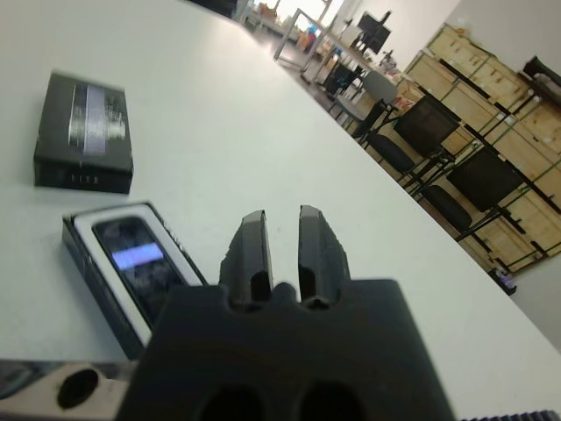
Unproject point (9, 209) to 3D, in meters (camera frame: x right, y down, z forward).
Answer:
(-0.163, -0.009, 0.146)

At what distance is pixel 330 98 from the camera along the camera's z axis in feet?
12.757

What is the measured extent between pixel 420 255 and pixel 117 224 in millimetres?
412

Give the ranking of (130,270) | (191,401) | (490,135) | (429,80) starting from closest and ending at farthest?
(191,401)
(130,270)
(490,135)
(429,80)

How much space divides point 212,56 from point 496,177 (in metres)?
2.451

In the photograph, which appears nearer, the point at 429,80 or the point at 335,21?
the point at 429,80

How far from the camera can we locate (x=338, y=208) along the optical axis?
0.373 m

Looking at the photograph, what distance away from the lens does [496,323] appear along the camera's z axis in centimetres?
41.5

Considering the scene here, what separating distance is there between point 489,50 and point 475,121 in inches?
26.06

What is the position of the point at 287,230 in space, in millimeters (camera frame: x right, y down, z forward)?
(-3, 5, 276)

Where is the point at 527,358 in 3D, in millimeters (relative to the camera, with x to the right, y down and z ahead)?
(377, 212, 401)

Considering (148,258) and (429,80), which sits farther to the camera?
(429,80)

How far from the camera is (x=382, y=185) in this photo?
53.9 centimetres

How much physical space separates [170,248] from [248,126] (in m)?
0.275

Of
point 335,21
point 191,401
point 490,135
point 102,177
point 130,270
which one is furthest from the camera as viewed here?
point 335,21

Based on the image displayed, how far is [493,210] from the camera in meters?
2.153

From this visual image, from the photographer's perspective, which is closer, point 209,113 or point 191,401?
point 191,401

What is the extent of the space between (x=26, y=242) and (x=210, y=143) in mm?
201

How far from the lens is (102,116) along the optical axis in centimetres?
20.0

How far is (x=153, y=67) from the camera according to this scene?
0.346m

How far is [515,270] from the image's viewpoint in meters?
2.264

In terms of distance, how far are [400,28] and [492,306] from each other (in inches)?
175.43

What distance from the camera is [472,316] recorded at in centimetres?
38.3
